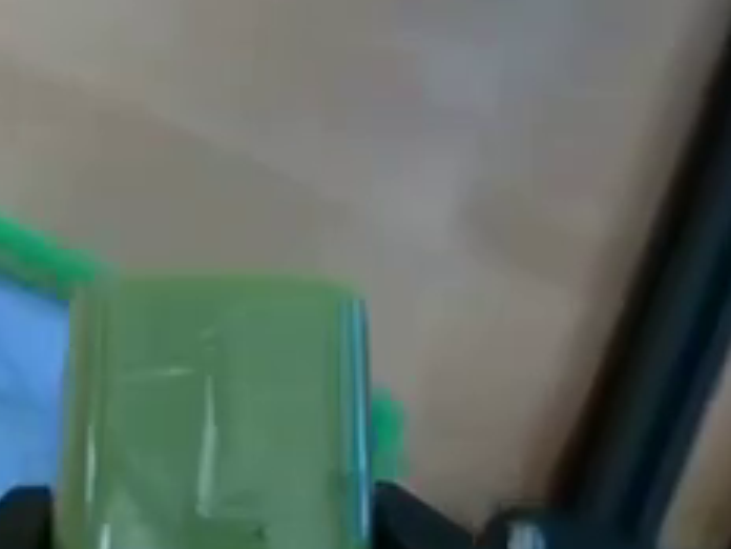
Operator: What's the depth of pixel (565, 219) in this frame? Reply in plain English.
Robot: Pixel (565, 219) is at a depth of 29.1 cm.
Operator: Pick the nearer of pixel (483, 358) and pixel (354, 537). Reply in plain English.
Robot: The nearer to the camera, of pixel (483, 358) and pixel (354, 537), is pixel (354, 537).
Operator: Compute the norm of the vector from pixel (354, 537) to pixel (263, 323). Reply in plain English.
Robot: The 3D distance between pixel (354, 537) and pixel (263, 323) comes to 2.0 cm.
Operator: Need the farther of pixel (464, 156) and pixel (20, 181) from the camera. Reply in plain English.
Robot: Of pixel (464, 156) and pixel (20, 181), the one sitting further away is pixel (464, 156).
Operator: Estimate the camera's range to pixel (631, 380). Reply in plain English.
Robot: Pixel (631, 380) is at a depth of 28.1 cm.
